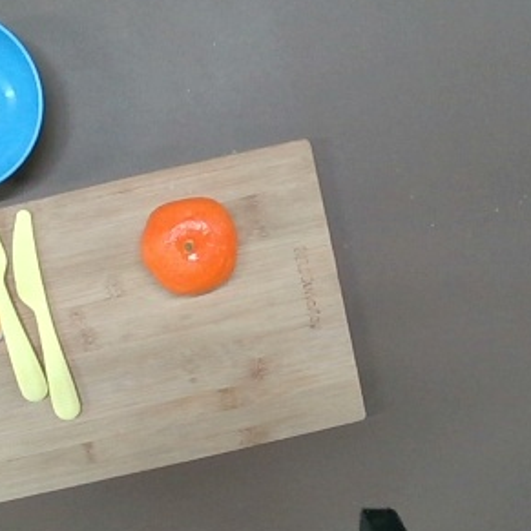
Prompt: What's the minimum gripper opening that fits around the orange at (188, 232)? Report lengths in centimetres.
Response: 7cm

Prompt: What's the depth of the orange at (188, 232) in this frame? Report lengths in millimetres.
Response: 519mm

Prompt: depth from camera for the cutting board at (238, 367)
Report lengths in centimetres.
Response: 58cm

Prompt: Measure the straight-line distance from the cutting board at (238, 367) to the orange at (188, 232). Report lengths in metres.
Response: 0.13m

